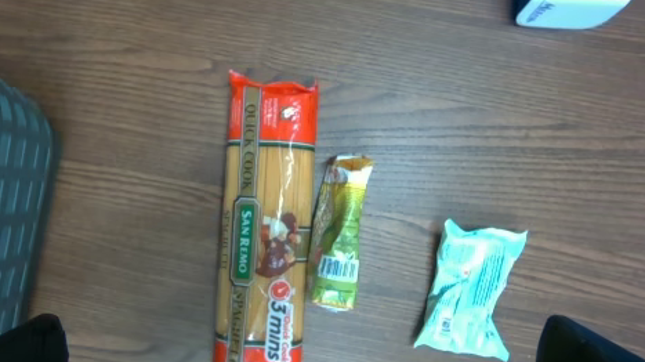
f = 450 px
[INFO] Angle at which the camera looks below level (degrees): 85°
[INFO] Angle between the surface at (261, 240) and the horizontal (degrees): 8°
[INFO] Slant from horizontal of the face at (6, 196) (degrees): 84°
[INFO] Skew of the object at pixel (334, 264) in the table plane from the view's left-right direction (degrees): 82°
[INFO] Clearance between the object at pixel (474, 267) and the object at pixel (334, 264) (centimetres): 7.4 centimetres
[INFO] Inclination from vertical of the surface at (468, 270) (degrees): 83°
